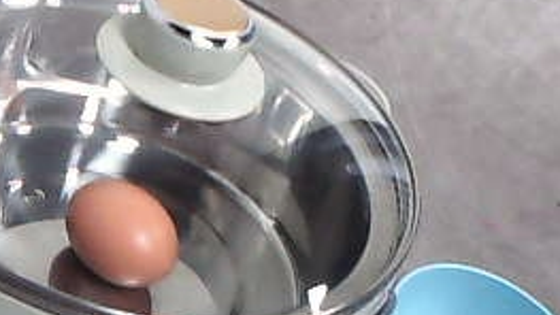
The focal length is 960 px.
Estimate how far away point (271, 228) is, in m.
0.51
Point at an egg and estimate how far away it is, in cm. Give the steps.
Location: (122, 233)
Opposite edges: (79, 190), (165, 276)
Size in pixels = √((165 − 79)² + (276 − 190)²) = 122 px
Physical size ≈ 5.4 cm
Distance from the camera = focal length × physical size / size in pixels = 960 × 5.4 / 122 = 42.5 cm
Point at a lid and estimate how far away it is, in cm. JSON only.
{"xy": [18, 75], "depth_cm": 41.9}
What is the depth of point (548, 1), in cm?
103.3
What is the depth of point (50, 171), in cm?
46.0
